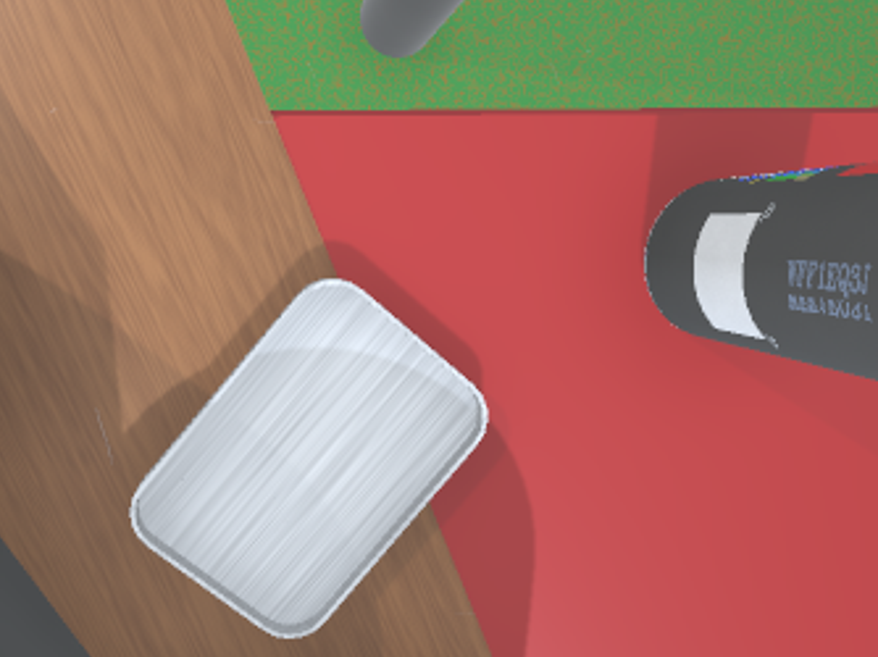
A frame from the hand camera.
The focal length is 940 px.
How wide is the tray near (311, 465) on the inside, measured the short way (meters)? approximately 0.07m
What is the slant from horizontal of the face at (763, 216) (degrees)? approximately 90 deg
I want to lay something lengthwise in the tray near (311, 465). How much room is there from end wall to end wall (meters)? approximately 0.10m
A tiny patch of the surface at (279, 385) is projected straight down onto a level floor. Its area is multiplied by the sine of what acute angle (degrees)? approximately 90 deg
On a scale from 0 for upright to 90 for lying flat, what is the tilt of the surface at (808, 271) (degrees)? approximately 0 deg
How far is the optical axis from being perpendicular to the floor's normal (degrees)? approximately 78 deg
